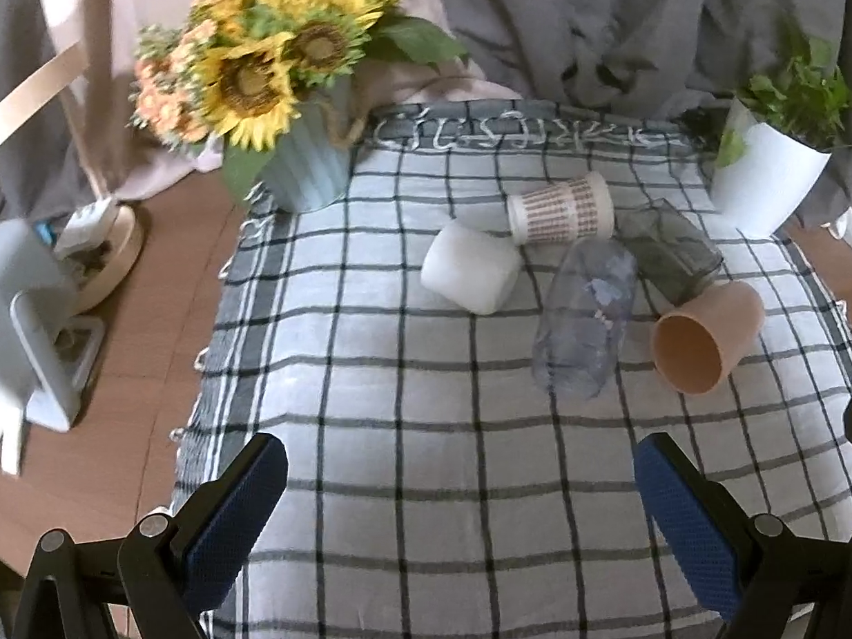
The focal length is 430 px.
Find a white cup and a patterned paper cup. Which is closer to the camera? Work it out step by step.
White cup: at (474, 269), depth ≈ 33.9 cm
Patterned paper cup: at (574, 209), depth ≈ 38.6 cm
Depths: 33.9 < 38.6
Answer: white cup
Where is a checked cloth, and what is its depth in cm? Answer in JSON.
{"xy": [456, 543], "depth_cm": 26.4}
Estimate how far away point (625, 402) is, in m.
0.326
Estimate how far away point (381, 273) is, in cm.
40.7
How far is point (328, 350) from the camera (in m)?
0.353
